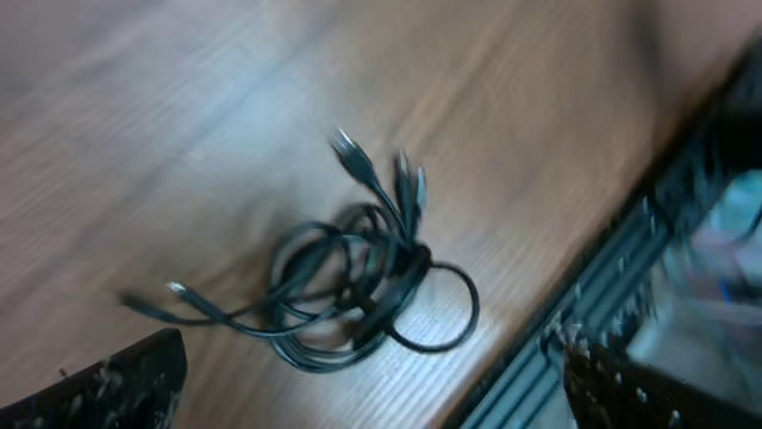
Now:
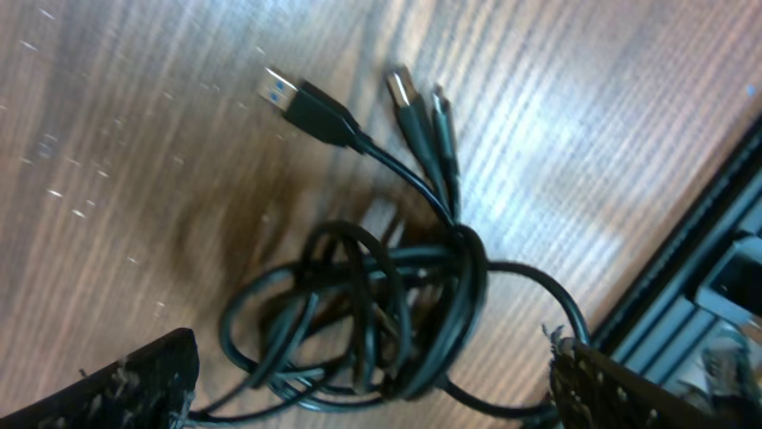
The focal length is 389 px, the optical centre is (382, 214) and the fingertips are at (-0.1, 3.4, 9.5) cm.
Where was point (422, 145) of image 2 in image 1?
[404, 195]
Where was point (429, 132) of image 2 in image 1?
[410, 190]
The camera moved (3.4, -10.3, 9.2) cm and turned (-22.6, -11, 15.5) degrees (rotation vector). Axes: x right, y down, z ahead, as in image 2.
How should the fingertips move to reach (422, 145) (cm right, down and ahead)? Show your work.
In image 1: (404, 195)
Lens distortion: small
Without the rotation = (404, 195) rotated by (22.6, 11, -15.5) degrees = (458, 10)
Parallax in y = 10 − 145 = -135 px
Pixels from centre = 10 − 214 = -204 px
Depth = (focal length × move down − pixels from centre × move ahead) / parallax = (389 × (-10.3) − (-204) × 9.2) / (-135) = (-4006.7 − (-1876.8)) / (-135) = -2129.9 / (-135) = 15.8 cm
Right of the camera = (x − centre x) × depth / focal length = (422 − 382) × 15.8 / 389 = 1.6 cm
Down from the camera = (y − centre y) × depth / focal length = (145 − 214) × 15.8 / 389 = -2.8 cm
From the fingertips = (right, down, depth) − fingertips = (1.6, -2.8, 15.8) − (-0.1, 3.4, 9.5) = (1.7, -6.2, 6.3) cm
Between the fingers? no
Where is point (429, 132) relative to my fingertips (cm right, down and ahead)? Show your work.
In image 1: (410, 190)
Lens distortion: small
Without the rotation = (410, 190) rotated by (22.6, 11, -15.5) degrees = (463, 2)
Parallax in y = 2 − 132 = -130 px
Pixels from centre = 2 − 214 = -212 px
Depth = (focal length × move down − pixels from centre × move ahead) / parallax = (389 × (-10.3) − (-212) × 9.2) / (-130) = (-4006.7 − (-1950.4)) / (-130) = -2056.3 / (-130) = 15.8 cm
Right of the camera = (x − centre x) × depth / focal length = (429 − 382) × 15.8 / 389 = 1.9 cm
Down from the camera = (y − centre y) × depth / focal length = (132 − 214) × 15.8 / 389 = -3.3 cm
From the fingertips = (right, down, depth) − fingertips = (1.9, -3.3, 15.8) − (-0.1, 3.4, 9.5) = (2.0, -6.7, 6.3) cm
Between the fingers? no
